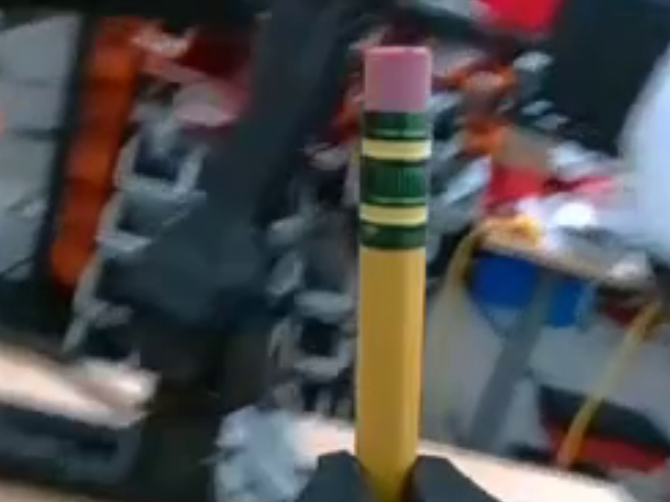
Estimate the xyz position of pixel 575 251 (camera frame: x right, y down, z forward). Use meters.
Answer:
(0.600, 0.005, 2.262)

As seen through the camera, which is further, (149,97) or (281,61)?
(149,97)

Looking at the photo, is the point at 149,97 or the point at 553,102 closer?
the point at 149,97

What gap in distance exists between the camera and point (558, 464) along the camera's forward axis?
2.228 m

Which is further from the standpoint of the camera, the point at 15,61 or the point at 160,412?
the point at 15,61

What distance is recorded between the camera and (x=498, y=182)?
7.947 feet

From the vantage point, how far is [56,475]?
0.500 m

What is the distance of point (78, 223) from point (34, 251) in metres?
0.179

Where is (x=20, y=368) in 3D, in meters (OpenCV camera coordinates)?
(-0.230, 0.086, 0.633)

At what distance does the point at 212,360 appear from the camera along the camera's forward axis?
50.0cm

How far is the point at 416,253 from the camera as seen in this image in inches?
3.80

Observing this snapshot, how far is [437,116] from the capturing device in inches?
82.82

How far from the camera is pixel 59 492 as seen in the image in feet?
1.651

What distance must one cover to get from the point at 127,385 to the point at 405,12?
1.568 metres

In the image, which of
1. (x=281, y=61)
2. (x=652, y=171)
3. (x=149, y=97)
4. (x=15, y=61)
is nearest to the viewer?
(x=652, y=171)

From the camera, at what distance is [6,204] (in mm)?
3123

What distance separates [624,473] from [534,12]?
1.226 m

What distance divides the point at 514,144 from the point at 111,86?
1.089 m

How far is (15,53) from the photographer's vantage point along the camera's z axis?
2.520 m

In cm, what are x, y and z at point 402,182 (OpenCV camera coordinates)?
(0.7, -0.7, 9.5)

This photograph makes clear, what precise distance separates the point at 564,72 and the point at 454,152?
0.613 metres

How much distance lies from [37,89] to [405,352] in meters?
2.586

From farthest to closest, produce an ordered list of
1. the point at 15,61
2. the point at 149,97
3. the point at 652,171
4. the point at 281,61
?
1. the point at 15,61
2. the point at 149,97
3. the point at 281,61
4. the point at 652,171
